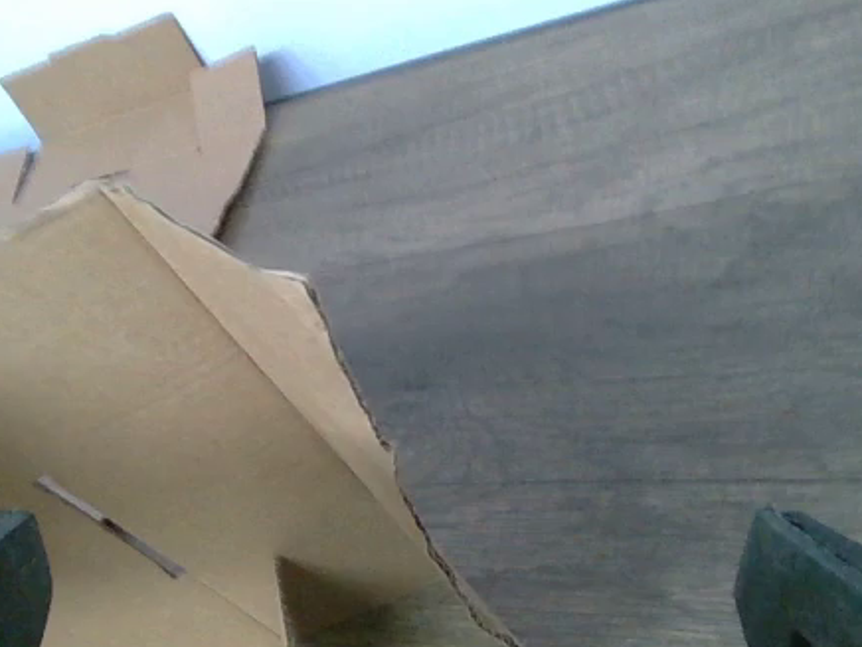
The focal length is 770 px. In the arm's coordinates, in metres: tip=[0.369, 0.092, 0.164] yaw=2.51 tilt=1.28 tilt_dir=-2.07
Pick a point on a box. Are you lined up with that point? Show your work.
Box: at (38, 345)
Spot straight below the gripper: below the picture
Error right in the picture ≈ -0.078 m
Error up in the picture ≈ 0.059 m
Picture right, in the arm's axes = (cos(yaw), sin(yaw)) = (cos(2.51), sin(2.51)) = (-0.807, 0.590)
Picture up, in the arm's axes = (-sin(yaw), cos(yaw)) = (-0.590, -0.807)
Move = error right × picture right + error up × picture up = -0.078 × (-0.807, 0.590) + 0.059 × (-0.590, -0.807) = (0.028, -0.094) m
New position = tip + move = (0.369, 0.092) + (0.028, -0.094) = (0.397, -0.002) m
Length of the move = √(0.028² + (-0.094)²) = 0.098 m
Lined up (within 0.02 m)? 0.098 ≥ 0.02, so no
